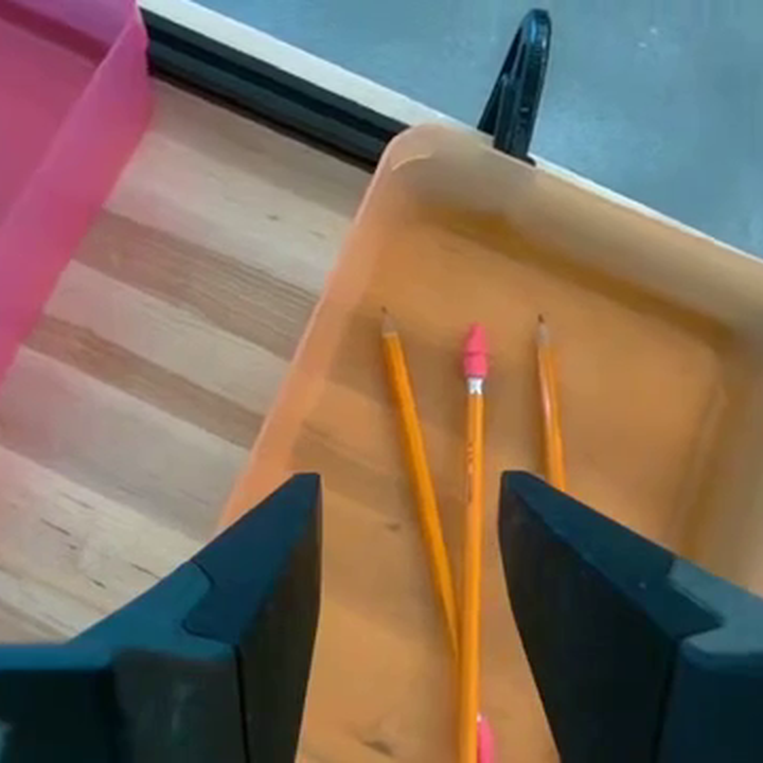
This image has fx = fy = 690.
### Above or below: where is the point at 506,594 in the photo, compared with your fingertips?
Below.

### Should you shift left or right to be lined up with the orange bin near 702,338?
Right.

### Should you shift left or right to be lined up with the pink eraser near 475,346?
Right.

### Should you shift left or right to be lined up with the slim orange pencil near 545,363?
Right.

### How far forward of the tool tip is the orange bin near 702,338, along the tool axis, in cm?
~20.7 cm.

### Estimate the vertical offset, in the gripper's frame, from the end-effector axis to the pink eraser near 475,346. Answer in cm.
Down by 3.7 cm.

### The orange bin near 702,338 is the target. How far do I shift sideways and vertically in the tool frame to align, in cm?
Right by 14.9 cm, then down by 3.6 cm.

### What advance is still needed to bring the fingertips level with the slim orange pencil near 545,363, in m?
~0.198 m.

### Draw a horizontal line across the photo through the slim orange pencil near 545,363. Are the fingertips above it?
No.

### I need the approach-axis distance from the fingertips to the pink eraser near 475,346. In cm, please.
~19.7 cm.

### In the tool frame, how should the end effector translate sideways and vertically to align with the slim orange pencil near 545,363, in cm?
Right by 7.5 cm, then down by 4.5 cm.

